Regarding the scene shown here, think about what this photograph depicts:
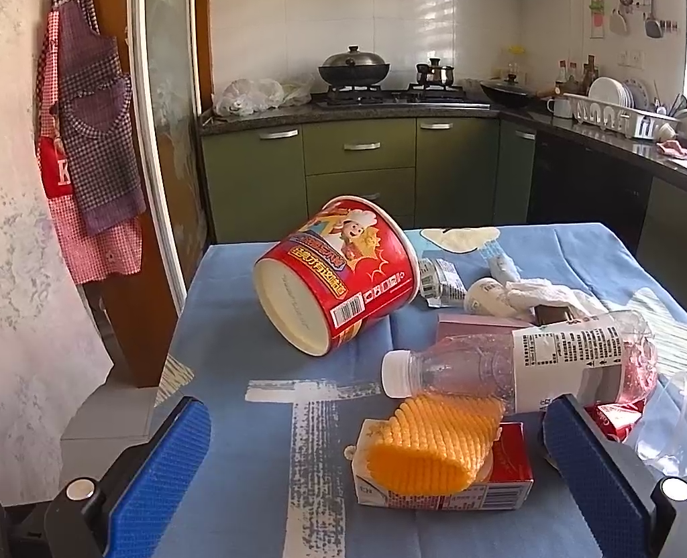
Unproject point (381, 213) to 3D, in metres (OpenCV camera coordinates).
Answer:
(0.037, -0.064, 0.403)

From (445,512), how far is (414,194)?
160.2 cm

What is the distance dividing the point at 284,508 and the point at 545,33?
2.346m

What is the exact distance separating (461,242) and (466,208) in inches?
52.95

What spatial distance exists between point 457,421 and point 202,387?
0.765 feet

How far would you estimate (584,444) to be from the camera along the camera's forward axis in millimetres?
80

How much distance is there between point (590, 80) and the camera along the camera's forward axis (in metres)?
1.493

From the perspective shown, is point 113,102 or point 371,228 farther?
point 113,102

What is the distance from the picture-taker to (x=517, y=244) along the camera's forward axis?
553 mm

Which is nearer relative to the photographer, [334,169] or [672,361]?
[672,361]

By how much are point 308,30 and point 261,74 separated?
323 mm

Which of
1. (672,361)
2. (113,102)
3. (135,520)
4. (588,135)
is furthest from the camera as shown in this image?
(588,135)

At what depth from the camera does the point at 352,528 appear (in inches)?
9.15

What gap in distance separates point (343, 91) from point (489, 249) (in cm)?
145.6

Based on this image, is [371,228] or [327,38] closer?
[371,228]

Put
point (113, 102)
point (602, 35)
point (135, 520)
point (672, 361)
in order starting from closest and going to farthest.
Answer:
point (135, 520)
point (672, 361)
point (113, 102)
point (602, 35)

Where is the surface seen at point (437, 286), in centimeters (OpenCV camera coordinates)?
(10.4, 0.8, 45.1)

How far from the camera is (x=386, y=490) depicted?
234mm

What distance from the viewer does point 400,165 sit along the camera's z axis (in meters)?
1.667

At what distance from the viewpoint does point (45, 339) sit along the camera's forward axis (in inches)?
32.97

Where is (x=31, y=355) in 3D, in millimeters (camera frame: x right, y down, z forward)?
(-756, 176, 775)

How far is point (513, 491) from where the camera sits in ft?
0.719

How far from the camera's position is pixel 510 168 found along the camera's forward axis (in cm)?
163.2
